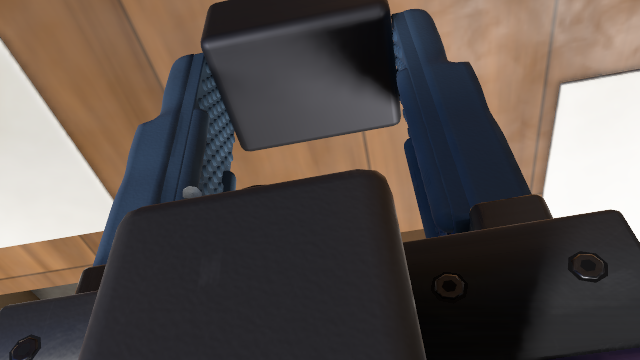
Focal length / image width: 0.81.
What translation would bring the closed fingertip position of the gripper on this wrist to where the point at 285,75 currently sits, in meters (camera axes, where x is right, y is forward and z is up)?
(-0.006, -0.009, -0.002)

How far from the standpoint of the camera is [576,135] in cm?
39.4

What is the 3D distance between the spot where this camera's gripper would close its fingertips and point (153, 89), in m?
0.229

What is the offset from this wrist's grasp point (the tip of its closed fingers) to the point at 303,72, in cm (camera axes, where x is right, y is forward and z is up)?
(-0.1, -0.9, -0.2)

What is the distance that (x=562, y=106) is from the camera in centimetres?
37.4

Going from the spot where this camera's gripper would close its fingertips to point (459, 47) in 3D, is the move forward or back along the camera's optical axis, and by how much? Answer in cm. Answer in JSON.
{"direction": "forward", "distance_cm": 18.6}

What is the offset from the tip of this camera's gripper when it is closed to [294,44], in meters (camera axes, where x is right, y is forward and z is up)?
(-0.003, -0.015, 0.005)

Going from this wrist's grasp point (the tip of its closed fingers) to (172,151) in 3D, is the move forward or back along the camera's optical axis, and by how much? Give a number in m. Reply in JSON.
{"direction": "back", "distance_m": 0.037}

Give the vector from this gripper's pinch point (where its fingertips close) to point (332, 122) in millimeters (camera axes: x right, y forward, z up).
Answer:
(8, 4, -14)

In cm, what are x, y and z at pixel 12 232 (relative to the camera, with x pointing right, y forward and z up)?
(-26.3, 44.4, -4.5)

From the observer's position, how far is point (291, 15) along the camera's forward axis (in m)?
0.138

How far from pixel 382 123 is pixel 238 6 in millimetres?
55

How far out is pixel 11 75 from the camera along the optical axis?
1.104 ft

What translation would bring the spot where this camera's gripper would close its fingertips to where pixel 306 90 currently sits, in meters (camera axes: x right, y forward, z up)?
(0.000, -0.005, -0.006)

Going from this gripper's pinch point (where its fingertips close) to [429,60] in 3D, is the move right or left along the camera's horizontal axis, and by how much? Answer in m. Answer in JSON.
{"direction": "right", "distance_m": 0.030}

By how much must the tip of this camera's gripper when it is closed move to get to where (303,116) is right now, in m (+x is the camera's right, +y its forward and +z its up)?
(-0.001, 0.002, -0.013)

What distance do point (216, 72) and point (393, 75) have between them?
50 millimetres

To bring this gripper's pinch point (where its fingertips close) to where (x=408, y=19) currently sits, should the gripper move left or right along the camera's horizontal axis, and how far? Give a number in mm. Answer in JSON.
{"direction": "right", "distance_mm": 27}

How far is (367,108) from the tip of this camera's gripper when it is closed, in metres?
0.021

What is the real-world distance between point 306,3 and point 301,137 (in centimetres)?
4.1
